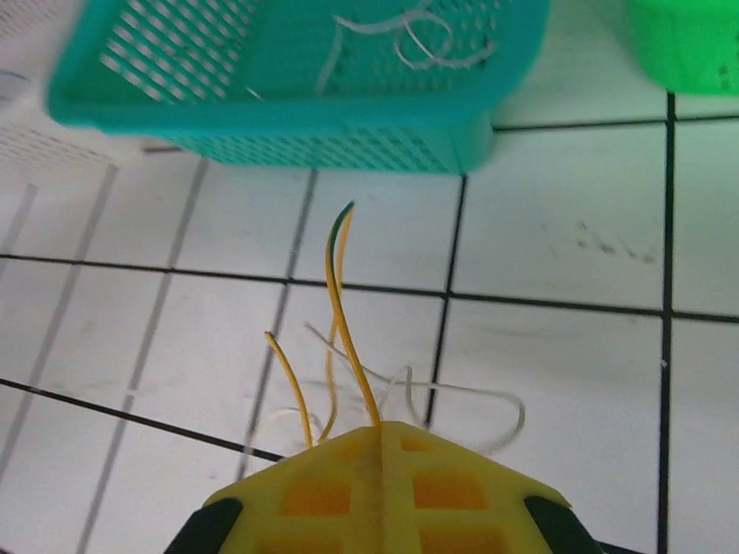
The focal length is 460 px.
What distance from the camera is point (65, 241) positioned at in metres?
0.38

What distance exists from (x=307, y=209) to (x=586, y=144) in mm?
164

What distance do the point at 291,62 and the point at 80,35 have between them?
0.434 ft

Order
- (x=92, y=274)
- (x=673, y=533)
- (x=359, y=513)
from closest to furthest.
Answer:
1. (x=359, y=513)
2. (x=673, y=533)
3. (x=92, y=274)

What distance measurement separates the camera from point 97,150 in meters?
0.34

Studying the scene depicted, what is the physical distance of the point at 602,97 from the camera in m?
0.24

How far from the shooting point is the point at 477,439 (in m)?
0.21

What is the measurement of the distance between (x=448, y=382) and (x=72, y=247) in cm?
32.4

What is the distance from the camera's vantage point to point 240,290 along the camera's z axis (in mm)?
291

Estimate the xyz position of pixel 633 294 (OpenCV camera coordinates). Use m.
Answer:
(0.121, 0.006, 0.208)

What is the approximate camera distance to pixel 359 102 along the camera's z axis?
6.48 inches

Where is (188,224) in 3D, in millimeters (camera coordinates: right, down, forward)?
(-130, -41, 327)

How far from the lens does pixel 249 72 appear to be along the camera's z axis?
1.108ft

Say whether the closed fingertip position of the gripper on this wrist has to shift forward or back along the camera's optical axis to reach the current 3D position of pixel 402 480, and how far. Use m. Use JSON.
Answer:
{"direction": "back", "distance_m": 0.025}

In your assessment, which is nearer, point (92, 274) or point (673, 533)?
point (673, 533)

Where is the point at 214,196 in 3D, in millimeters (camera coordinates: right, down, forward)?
(-111, -61, 326)

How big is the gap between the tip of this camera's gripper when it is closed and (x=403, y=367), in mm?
145

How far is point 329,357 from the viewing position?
25.4cm

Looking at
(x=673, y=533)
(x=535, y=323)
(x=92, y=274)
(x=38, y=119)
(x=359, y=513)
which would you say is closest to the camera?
(x=359, y=513)

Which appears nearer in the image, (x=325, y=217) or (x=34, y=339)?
(x=325, y=217)

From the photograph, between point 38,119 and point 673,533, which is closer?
point 673,533

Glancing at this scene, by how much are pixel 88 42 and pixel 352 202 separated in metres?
0.18

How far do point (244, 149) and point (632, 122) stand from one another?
21.1 centimetres

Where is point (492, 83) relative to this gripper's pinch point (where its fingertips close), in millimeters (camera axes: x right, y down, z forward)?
(37, -98, 52)

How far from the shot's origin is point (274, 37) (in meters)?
0.34

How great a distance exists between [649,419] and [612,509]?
1.59 inches

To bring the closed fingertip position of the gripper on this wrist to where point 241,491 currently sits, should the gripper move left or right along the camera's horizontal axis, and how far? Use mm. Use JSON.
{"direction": "left", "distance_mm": 21}
